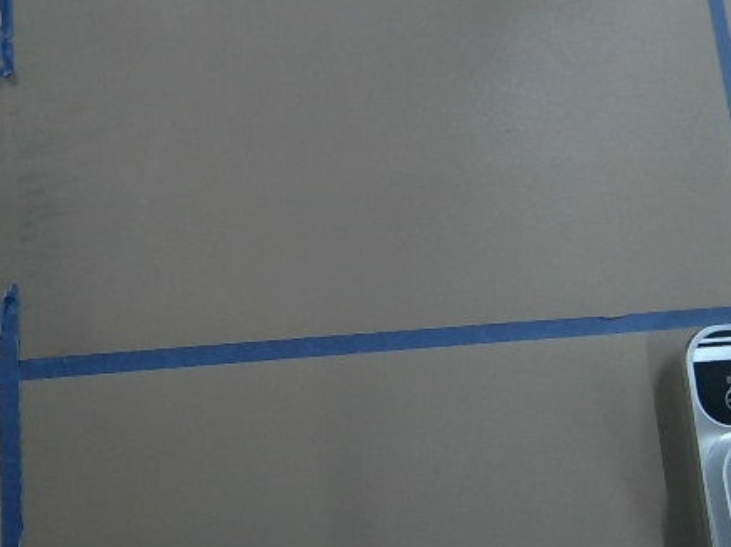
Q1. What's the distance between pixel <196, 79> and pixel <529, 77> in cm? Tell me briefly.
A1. roughly 18.2cm

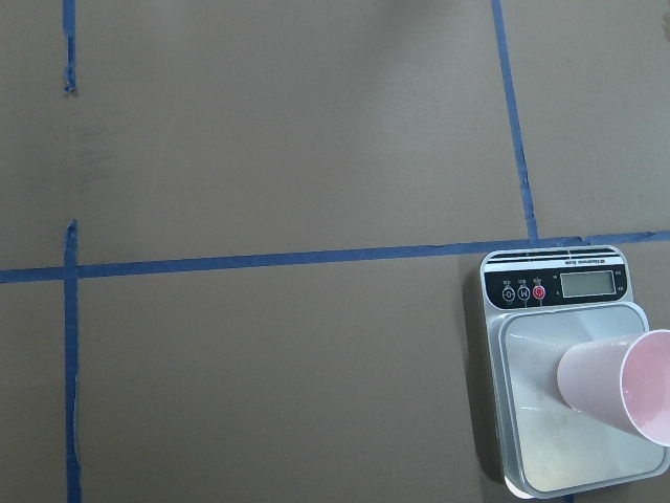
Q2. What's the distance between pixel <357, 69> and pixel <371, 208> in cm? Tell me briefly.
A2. roughly 13.1cm

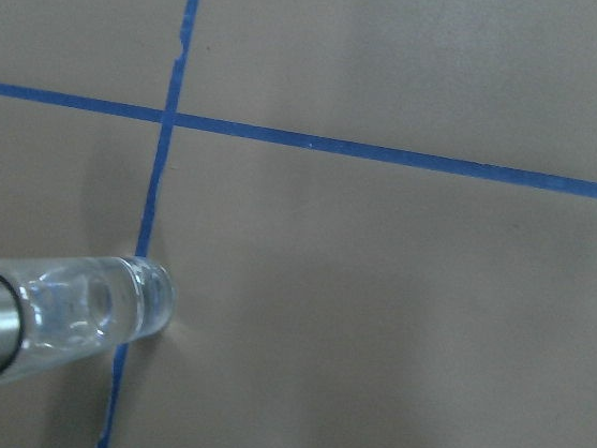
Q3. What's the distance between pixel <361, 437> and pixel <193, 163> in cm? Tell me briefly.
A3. roughly 23.4cm

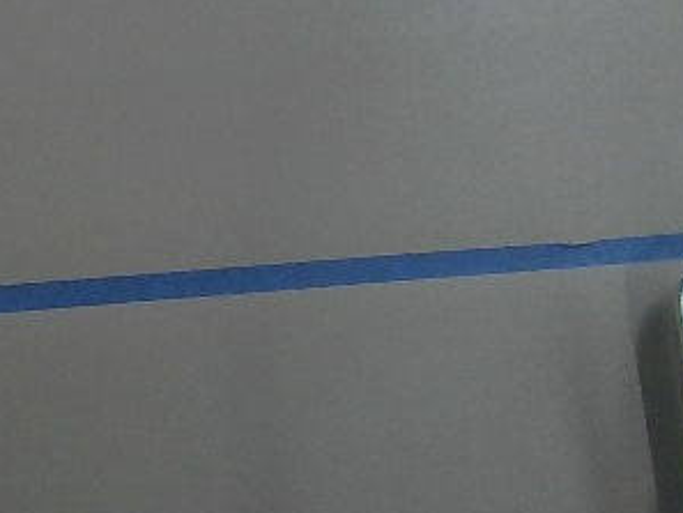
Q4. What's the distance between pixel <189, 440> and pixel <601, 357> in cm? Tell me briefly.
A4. roughly 15.9cm

